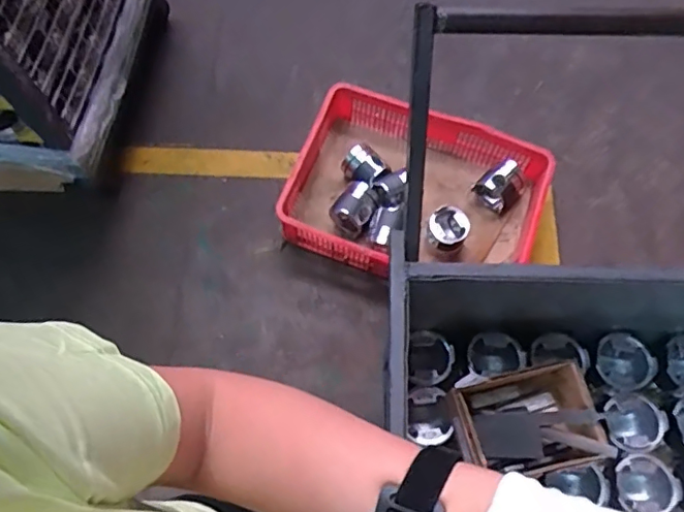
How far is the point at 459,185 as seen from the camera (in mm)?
1638

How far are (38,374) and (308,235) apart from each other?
1.22m

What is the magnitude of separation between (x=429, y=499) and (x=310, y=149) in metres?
1.29

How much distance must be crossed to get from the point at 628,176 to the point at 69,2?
1.43m

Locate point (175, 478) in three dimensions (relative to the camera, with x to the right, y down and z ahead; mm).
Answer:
(-96, 128, 336)

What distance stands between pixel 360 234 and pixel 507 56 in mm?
690

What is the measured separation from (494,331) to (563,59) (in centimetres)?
101.6

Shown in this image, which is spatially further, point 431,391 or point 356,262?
point 356,262

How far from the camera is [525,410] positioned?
939 millimetres

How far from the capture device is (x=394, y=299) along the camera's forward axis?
0.78 m

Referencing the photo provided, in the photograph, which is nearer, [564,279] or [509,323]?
[564,279]

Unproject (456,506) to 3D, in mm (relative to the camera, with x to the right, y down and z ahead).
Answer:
(59, 130, 303)

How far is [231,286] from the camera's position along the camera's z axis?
1.52 metres

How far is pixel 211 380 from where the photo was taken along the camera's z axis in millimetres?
360

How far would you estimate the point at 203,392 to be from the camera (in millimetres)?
353

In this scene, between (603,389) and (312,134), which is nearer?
(603,389)

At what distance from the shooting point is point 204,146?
1.77m

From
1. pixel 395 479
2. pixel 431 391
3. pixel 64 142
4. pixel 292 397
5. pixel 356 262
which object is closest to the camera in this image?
pixel 395 479

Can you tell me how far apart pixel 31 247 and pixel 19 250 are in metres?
0.04

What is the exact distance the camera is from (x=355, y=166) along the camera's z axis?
1540mm

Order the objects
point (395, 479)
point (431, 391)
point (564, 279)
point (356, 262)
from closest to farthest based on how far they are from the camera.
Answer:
point (395, 479)
point (564, 279)
point (431, 391)
point (356, 262)

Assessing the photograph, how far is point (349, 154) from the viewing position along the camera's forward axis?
1.52 m

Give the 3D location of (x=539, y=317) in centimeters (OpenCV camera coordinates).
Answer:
(33.5, 10.4, 98.8)
